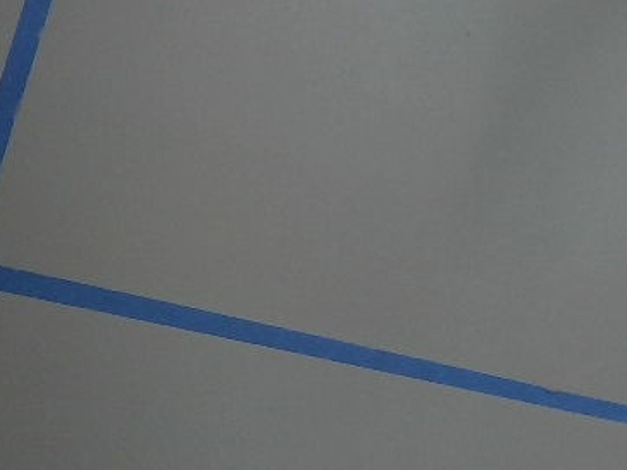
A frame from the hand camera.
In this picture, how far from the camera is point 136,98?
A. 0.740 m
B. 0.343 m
B

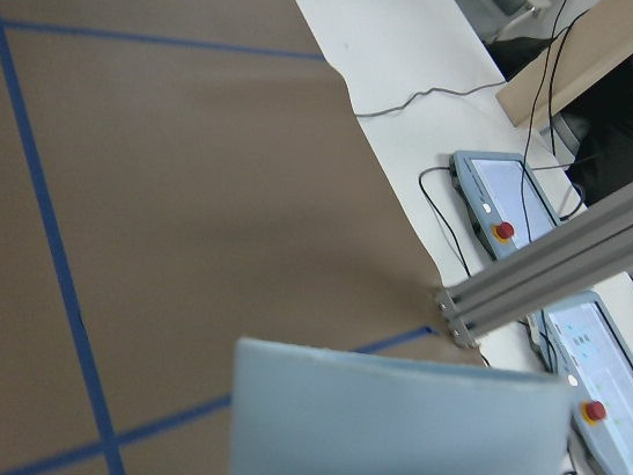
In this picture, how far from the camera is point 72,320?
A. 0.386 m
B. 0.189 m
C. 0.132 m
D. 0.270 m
A

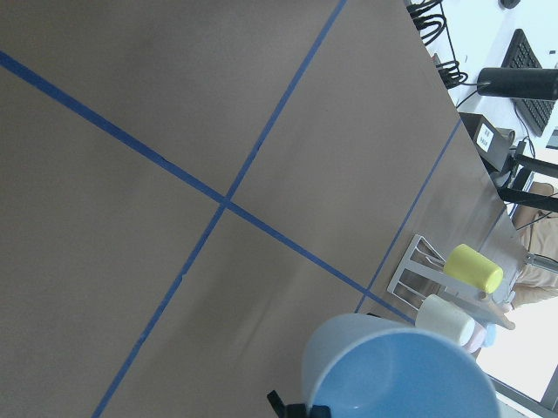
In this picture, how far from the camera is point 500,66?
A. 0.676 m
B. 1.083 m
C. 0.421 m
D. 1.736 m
B

